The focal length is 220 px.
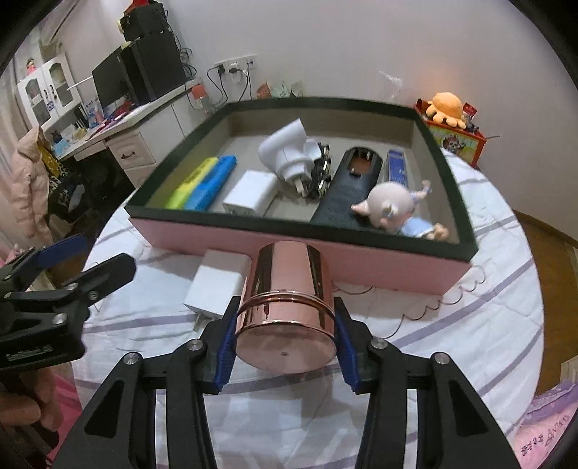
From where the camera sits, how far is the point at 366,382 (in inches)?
2.43

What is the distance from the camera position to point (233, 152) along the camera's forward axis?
0.29 m

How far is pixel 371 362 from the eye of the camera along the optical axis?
6.9 cm

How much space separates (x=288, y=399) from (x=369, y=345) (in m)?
0.08

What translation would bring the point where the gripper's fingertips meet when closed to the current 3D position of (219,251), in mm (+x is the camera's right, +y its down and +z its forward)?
(-52, -33, 41)

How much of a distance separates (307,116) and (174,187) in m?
0.20

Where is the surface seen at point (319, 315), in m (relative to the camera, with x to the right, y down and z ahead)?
(0.014, 0.027, 0.086)

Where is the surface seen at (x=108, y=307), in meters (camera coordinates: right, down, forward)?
(-0.180, 0.062, 0.169)

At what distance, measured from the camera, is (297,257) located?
108mm

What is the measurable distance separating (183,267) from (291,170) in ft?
0.43

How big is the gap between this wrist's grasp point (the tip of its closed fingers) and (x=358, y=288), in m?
0.06

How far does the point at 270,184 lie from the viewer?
201mm

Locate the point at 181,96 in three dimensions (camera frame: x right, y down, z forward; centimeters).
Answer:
(-53.8, -78.4, 86.6)

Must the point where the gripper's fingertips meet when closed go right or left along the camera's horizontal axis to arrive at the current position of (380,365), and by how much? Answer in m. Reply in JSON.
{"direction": "right", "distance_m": 0.032}

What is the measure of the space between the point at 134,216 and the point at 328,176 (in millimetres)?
192

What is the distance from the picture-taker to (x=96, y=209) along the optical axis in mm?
1194

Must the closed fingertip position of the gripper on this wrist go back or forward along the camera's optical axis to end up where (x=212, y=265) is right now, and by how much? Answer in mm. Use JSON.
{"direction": "forward", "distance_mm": 34}

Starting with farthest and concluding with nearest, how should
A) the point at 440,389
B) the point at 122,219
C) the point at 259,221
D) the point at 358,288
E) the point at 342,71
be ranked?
the point at 342,71 → the point at 122,219 → the point at 358,288 → the point at 259,221 → the point at 440,389

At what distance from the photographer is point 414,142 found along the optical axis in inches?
9.15

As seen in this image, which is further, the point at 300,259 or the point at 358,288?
the point at 358,288

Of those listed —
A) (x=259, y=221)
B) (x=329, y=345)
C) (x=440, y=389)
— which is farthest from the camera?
(x=259, y=221)

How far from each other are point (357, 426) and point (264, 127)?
1.205ft

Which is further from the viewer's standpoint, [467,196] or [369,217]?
[467,196]

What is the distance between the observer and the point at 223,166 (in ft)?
0.81

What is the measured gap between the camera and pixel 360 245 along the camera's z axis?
12.2 cm

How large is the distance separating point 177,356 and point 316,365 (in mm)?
65

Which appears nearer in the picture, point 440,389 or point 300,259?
point 440,389
